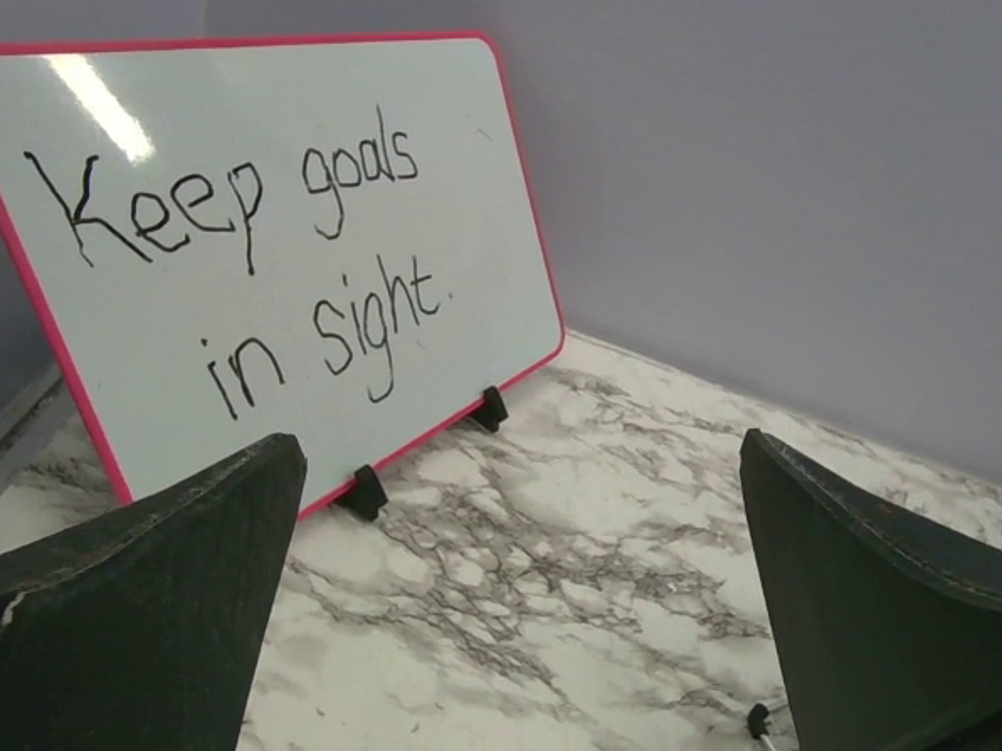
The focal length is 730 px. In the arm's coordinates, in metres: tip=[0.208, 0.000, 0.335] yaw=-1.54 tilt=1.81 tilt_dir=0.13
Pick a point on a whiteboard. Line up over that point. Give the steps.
Whiteboard: at (258, 195)
Spot straight below the gripper: below the image
Error right in the image ≈ -0.133 m
Error up in the image ≈ 0.320 m
Image right, in the arm's axes = (cos(yaw), sin(yaw)) = (cos(-1.54), sin(-1.54)) = (0.031, -1.000)
Image up, in the arm's axes = (-sin(yaw), cos(yaw)) = (1.000, 0.031)
Move = error right * image right + error up * image up = -0.133 * (0.031, -1.000) + 0.320 * (1.000, 0.031) = (0.316, 0.143) m
Target = tip + move = (0.208, 0.000) + (0.316, 0.143) = (0.524, 0.143) m
Length of the move = sqrt(0.316^2 + 0.143^2) = 0.347 m
Lined up already (within 0.02 m)? 0.347 >= 0.02, so no
